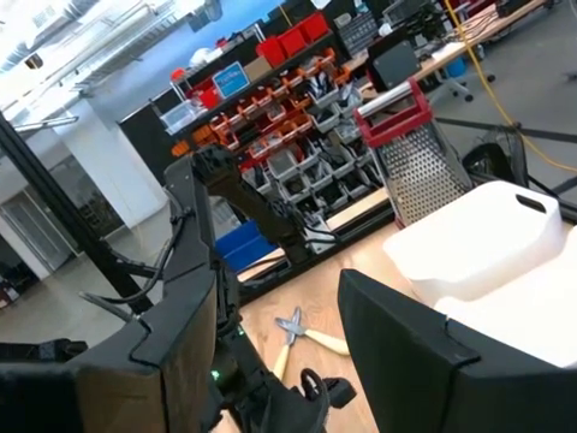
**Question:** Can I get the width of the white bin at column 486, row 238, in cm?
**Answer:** about 20.2 cm

